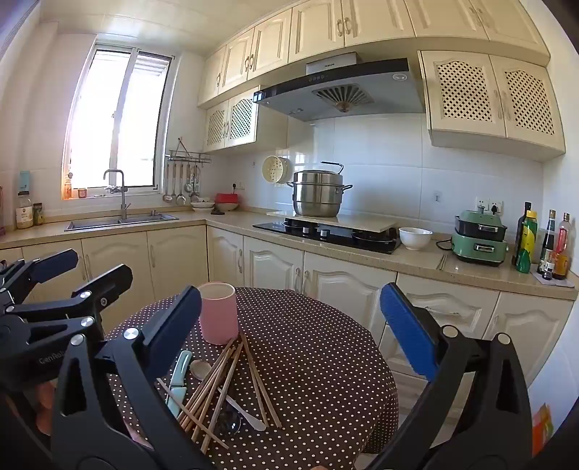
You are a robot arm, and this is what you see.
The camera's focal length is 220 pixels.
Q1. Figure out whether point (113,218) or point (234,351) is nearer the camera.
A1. point (234,351)

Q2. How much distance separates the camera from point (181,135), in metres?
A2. 1.70

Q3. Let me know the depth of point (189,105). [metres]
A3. 1.69

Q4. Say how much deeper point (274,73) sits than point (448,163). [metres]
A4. 0.23

